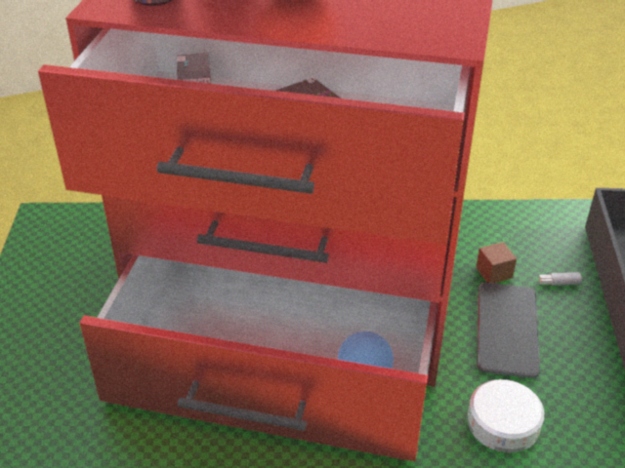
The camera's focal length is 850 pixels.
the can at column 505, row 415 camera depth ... 98.8 cm
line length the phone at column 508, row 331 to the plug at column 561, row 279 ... 12.9 cm
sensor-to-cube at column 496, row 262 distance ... 118.1 cm
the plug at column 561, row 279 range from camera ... 119.4 cm
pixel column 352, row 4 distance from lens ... 85.4 cm
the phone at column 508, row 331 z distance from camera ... 112.5 cm
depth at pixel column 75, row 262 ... 123.6 cm
